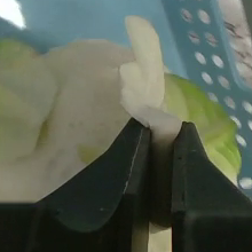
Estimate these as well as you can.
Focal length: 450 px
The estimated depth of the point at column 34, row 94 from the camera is 6.7in.
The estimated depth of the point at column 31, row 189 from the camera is 6.4in.
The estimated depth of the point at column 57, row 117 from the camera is 6.4in.
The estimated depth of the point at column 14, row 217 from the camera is 1.4in.
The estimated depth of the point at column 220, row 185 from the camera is 3.5in.
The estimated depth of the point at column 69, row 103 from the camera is 6.4in.
